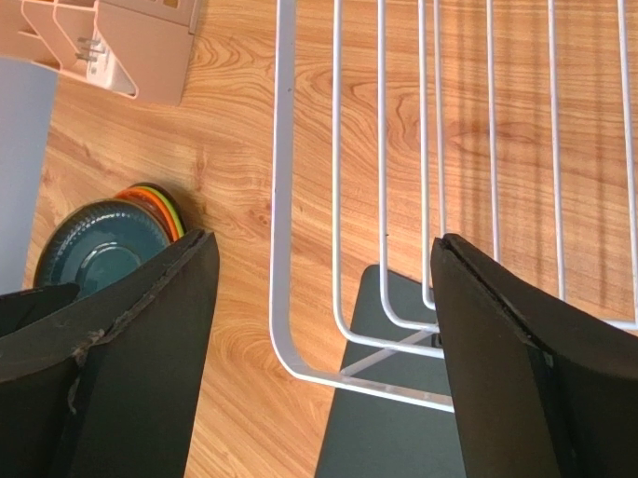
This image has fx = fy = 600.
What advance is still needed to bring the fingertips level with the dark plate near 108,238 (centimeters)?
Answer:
It's 21.2 centimeters.
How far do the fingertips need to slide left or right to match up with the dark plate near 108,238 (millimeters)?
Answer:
189 millimeters to the left, more or less.
